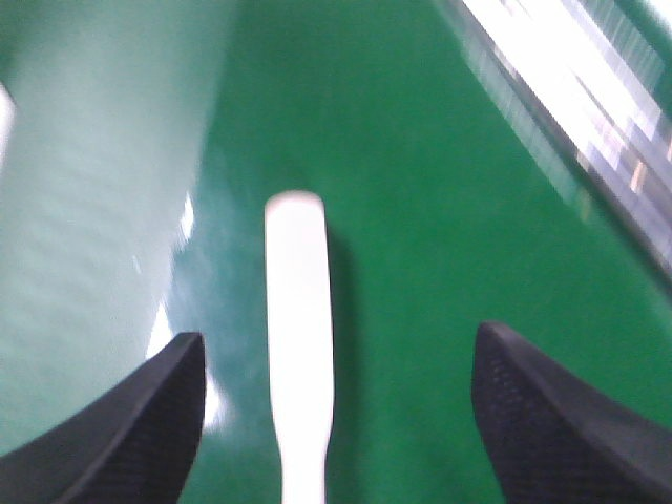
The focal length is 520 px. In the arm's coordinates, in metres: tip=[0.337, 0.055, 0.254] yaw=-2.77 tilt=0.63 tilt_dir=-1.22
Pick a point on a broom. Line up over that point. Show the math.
Broom: pixel (296, 316)
Going straight down, the gripper lands at: (324, 369)
Offset right in the image ≈ -0.017 m
Offset up in the image ≈ 0.030 m
Image right, in the arm's axes = (cos(yaw), sin(yaw)) = (cos(-2.77), sin(-2.77)) = (-0.932, -0.363)
Image up, in the arm's axes = (-sin(yaw), cos(yaw)) = (0.363, -0.932)
Move = offset right · image right + offset up · image up = -0.017 · (-0.932, -0.363) + 0.030 · (0.363, -0.932) = (0.027, -0.022) m
New position = tip + move = (0.337, 0.055) + (0.027, -0.022) = (0.364, 0.033) m
Length of the move = √(0.027² + (-0.022)²) = 0.035 m
Lined up to begin with (within 0.02 m)? 0.035 ≥ 0.02, so no
